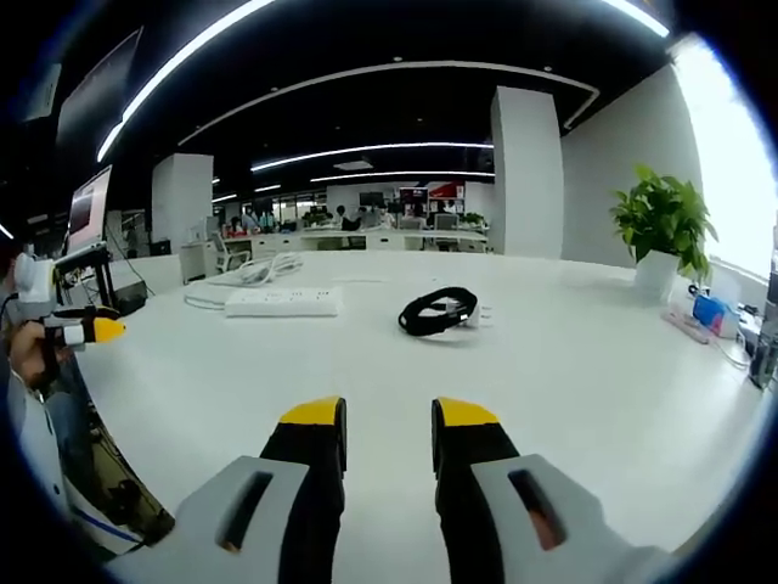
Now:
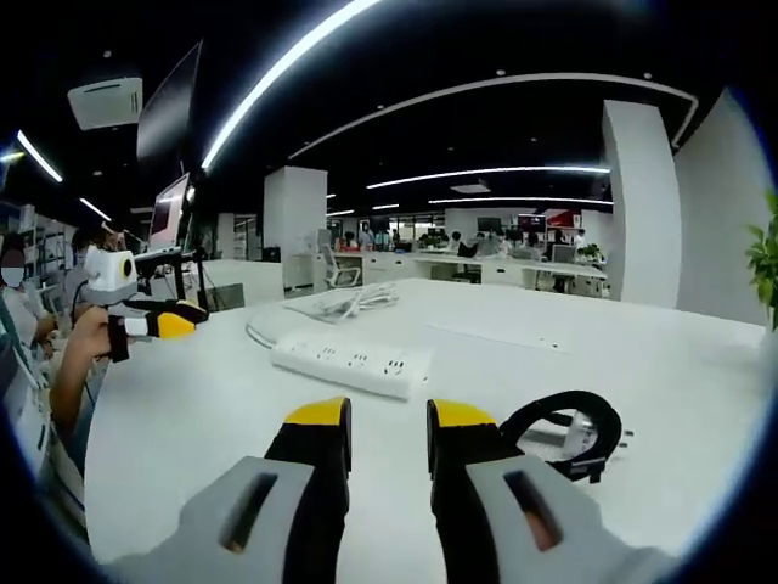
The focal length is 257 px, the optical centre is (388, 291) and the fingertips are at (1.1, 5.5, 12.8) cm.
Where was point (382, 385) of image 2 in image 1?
[320, 307]
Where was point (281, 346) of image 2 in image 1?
[231, 301]
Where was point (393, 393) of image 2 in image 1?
[327, 312]
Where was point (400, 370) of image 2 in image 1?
[329, 297]
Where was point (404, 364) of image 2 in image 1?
[330, 293]
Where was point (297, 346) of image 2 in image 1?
[245, 297]
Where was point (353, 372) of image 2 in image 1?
[296, 304]
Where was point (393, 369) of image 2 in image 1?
[323, 296]
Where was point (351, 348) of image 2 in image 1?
[288, 291]
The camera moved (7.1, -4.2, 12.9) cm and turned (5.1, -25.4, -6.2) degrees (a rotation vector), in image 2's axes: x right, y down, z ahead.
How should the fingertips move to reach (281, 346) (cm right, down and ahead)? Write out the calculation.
Same point in image 1: (231, 301)
Lens distortion: too large to triangulate
Estimated depth: about 33.3 cm
Right of the camera: about -15.0 cm
Down from the camera: about 7.7 cm
Offset = (right, down, depth) - fingertips = (-15.0, 7.7, 33.3) - (1.1, 5.5, 12.8) = (-16.1, 2.2, 20.5) cm
Is that point where the fingertips would close? no
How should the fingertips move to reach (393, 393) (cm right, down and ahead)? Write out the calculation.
Same point in image 1: (327, 312)
Lens distortion: too large to triangulate
Estimated depth: about 25.9 cm
Right of the camera: about 0.5 cm
Down from the camera: about 10.9 cm
Offset = (right, down, depth) - fingertips = (0.5, 10.9, 25.9) - (1.1, 5.5, 12.8) = (-0.6, 5.4, 13.1) cm
Is that point where the fingertips would close? no
